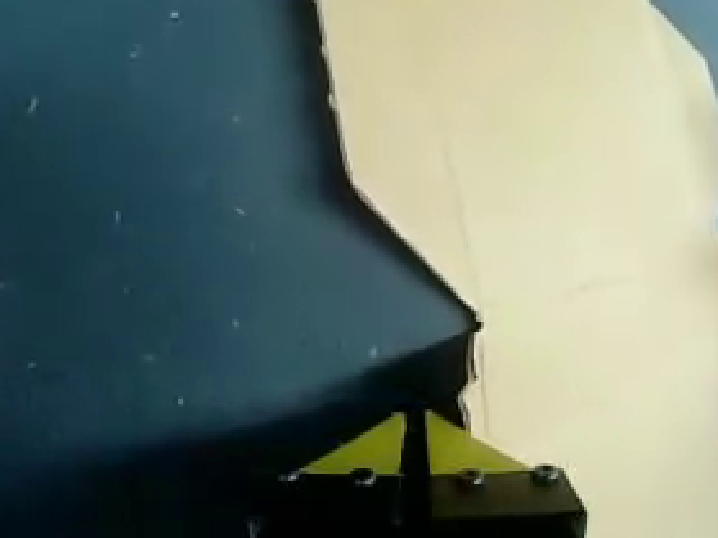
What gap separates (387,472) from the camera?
3.42 inches

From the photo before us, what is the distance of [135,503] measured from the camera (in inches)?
3.65

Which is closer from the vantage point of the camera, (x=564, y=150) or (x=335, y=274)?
(x=335, y=274)

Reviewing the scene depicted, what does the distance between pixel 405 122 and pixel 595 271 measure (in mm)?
89

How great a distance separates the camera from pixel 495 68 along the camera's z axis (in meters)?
0.160

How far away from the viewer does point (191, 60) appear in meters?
0.109

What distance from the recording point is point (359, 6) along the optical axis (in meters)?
0.132

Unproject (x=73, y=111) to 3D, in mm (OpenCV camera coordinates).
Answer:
(-58, -30, 94)

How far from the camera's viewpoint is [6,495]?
0.079 metres

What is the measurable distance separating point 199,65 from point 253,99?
0.58 inches

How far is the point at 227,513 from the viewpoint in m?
0.102

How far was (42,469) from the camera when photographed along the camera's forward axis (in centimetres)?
8.4

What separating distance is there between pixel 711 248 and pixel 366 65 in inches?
8.23

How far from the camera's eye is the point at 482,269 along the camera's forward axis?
5.74 inches

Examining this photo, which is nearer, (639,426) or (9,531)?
(9,531)

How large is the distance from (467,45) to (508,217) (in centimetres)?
5.5

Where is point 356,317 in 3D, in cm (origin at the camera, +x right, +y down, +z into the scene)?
(-0.1, 1.1, 12.4)

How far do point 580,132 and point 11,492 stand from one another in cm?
19.9

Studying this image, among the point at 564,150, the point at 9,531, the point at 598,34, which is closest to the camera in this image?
the point at 9,531

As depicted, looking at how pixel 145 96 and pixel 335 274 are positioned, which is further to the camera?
pixel 335 274

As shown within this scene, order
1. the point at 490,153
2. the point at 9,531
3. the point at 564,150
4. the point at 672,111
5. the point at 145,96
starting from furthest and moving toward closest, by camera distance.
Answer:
the point at 672,111 > the point at 564,150 > the point at 490,153 > the point at 145,96 > the point at 9,531

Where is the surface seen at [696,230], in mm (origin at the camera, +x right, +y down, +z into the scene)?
(162, -17, 226)

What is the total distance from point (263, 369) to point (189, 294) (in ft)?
0.072
